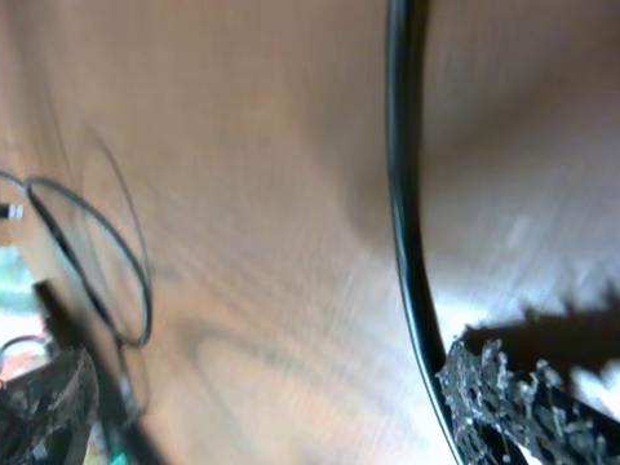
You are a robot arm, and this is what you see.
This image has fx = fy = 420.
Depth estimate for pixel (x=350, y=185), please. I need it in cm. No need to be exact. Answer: 11 centimeters
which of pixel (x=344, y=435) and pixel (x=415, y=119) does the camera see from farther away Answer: Pixel (x=344, y=435)
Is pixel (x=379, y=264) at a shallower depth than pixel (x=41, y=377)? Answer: No
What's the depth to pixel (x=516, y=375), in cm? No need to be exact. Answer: 8 centimeters
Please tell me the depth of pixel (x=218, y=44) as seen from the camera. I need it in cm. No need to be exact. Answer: 13 centimeters
